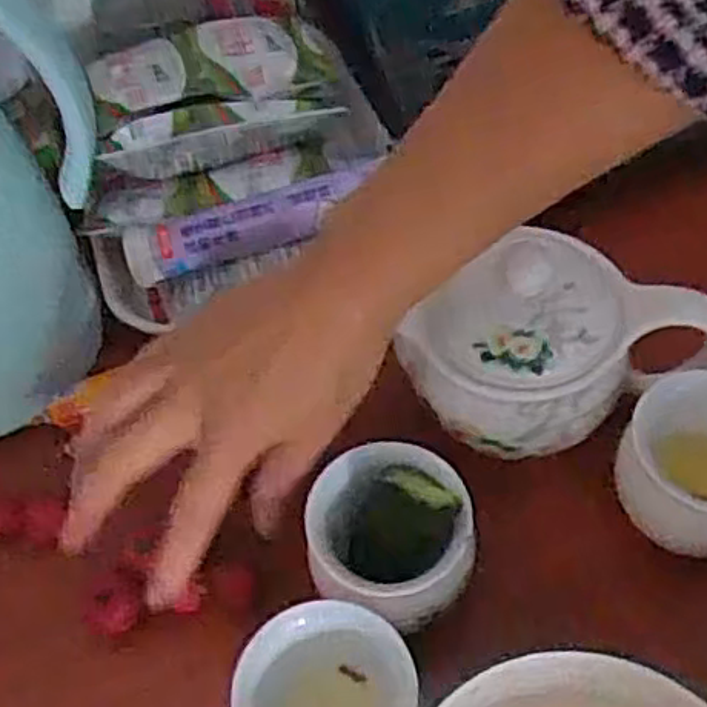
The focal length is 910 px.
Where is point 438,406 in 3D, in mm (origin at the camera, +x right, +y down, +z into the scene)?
(37, 23, 395)

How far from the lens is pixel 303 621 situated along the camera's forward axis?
34.4cm

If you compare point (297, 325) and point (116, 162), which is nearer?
point (297, 325)

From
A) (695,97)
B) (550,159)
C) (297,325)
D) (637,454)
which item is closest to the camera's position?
(695,97)

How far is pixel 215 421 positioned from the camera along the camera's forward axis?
1.152ft

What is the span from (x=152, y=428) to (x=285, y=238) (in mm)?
154

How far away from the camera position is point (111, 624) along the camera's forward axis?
0.396m

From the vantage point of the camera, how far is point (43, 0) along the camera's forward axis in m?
0.558

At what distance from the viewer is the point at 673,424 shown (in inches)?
14.94

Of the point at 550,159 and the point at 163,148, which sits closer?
the point at 550,159

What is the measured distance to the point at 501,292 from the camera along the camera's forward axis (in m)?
0.378

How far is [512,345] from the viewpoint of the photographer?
37.5 centimetres

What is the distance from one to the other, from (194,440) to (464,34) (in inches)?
14.65

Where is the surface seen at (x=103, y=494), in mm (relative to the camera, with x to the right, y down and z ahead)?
(-98, 55, 363)

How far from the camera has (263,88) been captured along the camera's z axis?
0.514 metres

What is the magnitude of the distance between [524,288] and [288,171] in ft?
0.594

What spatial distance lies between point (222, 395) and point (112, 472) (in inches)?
2.16

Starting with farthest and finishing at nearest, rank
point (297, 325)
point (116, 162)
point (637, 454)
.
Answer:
point (116, 162)
point (637, 454)
point (297, 325)

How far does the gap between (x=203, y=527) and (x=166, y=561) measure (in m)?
0.021

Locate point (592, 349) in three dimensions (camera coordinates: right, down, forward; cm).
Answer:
(9.9, -0.2, 37.6)

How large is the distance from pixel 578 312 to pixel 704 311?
0.056 meters

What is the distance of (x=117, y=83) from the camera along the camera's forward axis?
0.519 m

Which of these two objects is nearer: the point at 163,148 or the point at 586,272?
the point at 586,272
